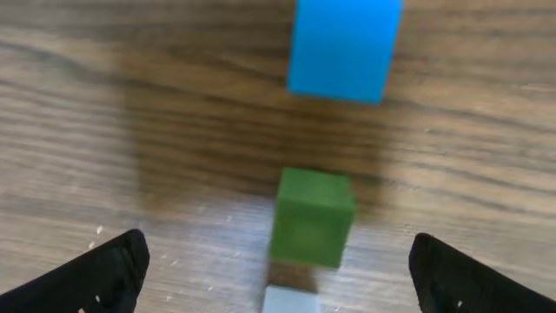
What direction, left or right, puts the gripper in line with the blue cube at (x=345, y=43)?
right
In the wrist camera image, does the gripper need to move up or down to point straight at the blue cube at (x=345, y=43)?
up
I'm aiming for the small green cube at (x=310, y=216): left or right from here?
right
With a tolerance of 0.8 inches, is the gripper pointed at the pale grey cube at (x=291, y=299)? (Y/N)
N
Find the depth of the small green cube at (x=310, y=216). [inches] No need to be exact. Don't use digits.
four inches
